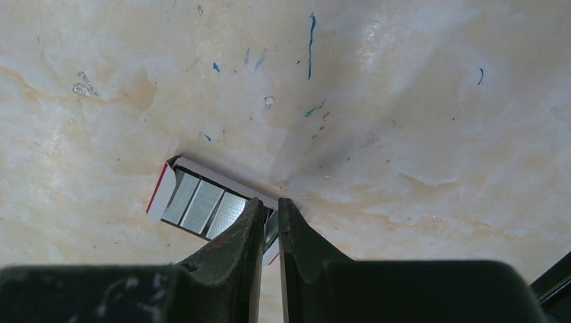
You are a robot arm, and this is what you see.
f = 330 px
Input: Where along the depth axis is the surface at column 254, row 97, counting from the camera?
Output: 13.9 centimetres
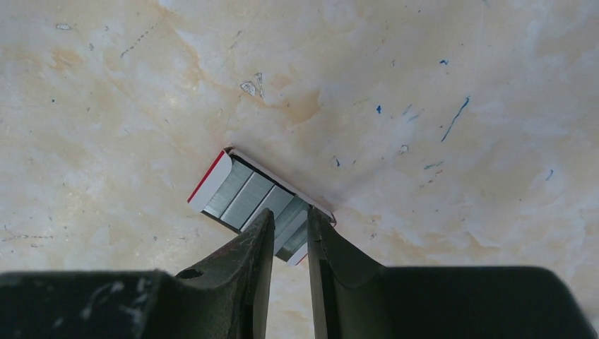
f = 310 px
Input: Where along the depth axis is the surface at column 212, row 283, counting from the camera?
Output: 6.4 centimetres
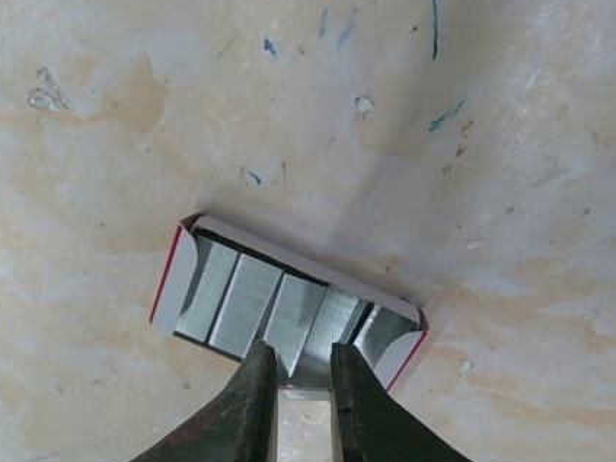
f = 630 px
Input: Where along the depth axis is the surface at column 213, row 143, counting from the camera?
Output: 16.4 centimetres
